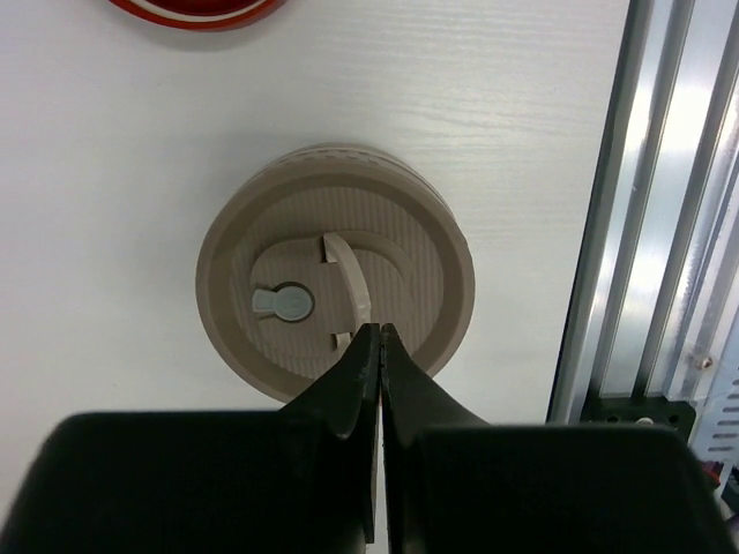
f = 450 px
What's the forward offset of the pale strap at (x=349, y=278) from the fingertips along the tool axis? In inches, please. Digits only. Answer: 1.1
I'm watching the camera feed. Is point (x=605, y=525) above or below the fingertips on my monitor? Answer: Below.
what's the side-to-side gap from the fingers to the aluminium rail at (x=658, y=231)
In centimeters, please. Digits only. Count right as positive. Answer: +15.3
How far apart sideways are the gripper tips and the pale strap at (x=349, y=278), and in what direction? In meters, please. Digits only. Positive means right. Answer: -0.011
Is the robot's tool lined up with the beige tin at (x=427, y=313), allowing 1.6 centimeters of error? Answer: No.
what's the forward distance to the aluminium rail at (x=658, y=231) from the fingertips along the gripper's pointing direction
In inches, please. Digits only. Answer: 3.8
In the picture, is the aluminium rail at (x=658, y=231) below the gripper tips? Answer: No.
